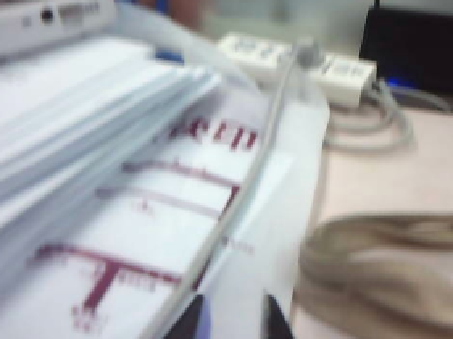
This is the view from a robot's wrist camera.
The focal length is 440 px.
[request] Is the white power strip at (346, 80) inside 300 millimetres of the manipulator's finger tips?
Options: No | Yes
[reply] No
